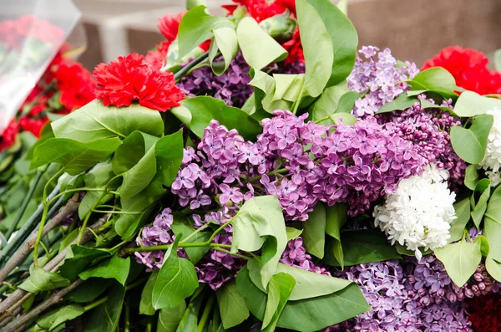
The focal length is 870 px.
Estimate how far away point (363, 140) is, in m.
0.56
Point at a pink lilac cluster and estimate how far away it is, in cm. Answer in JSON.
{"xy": [296, 166], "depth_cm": 58.0}
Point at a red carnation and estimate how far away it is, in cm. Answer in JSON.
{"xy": [136, 84], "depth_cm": 61.2}
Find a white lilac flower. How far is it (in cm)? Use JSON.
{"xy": [418, 211], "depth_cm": 59.4}
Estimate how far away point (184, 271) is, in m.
0.58
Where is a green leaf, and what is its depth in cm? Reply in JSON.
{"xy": [108, 122], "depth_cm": 61.8}
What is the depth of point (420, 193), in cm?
59.9
